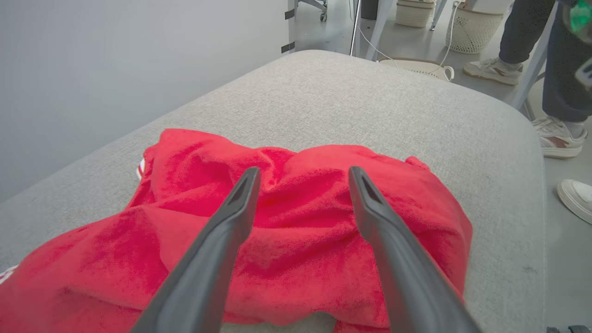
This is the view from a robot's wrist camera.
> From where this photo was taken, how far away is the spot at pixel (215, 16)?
51.5 cm
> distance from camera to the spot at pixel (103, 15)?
37.0 cm
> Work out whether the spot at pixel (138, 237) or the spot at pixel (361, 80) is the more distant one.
the spot at pixel (361, 80)
